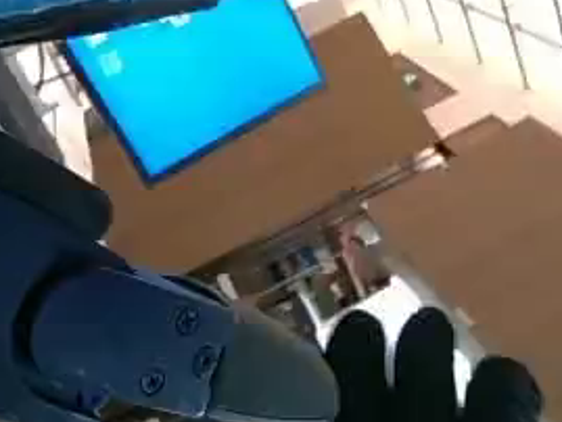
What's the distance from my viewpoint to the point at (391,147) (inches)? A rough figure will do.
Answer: The point at (391,147) sits about 134 inches away.
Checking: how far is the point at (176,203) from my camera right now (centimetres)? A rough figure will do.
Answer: I'd say 323 centimetres.
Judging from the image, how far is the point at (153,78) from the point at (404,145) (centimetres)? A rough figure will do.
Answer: Estimated: 232 centimetres.
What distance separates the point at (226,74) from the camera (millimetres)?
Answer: 1231 millimetres or so.
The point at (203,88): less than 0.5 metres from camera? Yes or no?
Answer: No.
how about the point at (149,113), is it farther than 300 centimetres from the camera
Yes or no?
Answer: No.
